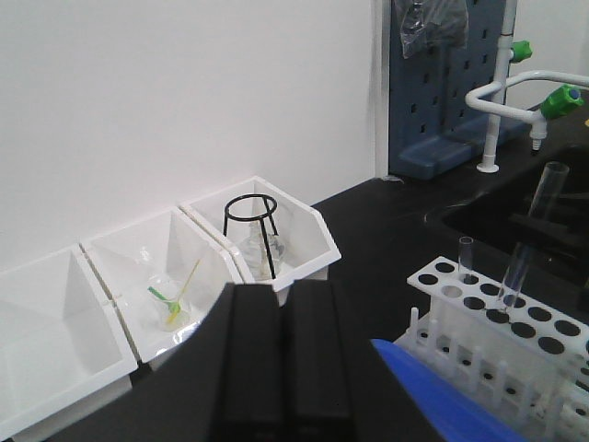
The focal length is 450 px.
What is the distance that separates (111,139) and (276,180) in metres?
0.317

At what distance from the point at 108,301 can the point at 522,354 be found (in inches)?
18.22

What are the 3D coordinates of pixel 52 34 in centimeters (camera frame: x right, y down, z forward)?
(-29.3, -21.3, 57.3)

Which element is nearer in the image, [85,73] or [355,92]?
[85,73]

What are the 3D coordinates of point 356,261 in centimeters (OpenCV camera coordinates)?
(11.7, 9.7, 76.2)

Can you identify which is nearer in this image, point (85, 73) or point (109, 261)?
point (85, 73)

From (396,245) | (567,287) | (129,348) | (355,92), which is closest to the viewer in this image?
(129,348)

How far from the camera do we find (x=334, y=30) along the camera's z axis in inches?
32.49

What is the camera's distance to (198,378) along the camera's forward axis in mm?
80

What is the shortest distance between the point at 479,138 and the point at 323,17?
480mm

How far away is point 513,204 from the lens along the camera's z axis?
88.9cm

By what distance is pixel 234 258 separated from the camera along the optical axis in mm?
620

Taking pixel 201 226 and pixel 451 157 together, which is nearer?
pixel 201 226

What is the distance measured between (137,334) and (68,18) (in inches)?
15.84

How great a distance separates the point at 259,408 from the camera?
7.8 cm

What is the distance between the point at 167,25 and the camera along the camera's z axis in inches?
25.58

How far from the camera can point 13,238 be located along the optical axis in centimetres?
63.0

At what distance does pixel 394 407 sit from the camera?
0.268 ft

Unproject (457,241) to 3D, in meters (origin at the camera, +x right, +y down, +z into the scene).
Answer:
(0.294, 0.065, 0.788)

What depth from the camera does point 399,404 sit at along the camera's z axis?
0.272 ft

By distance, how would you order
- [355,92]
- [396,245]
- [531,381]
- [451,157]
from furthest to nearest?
[451,157], [355,92], [396,245], [531,381]

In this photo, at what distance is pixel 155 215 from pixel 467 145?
0.689 metres

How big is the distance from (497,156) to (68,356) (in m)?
0.948
